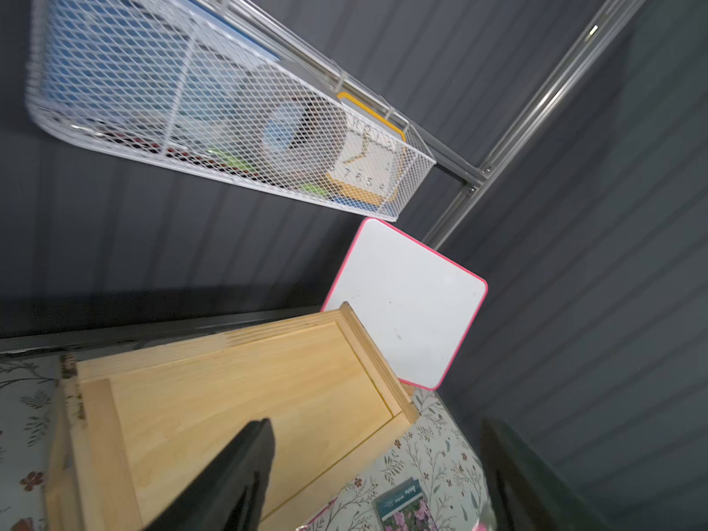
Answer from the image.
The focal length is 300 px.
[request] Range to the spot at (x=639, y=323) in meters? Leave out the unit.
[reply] 0.549
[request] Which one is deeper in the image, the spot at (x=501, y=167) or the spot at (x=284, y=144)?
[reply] spot at (x=501, y=167)
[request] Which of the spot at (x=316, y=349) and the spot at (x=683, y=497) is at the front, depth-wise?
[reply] spot at (x=316, y=349)
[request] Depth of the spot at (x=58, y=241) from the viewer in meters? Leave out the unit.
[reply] 0.377
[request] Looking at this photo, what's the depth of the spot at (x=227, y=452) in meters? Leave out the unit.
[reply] 0.079
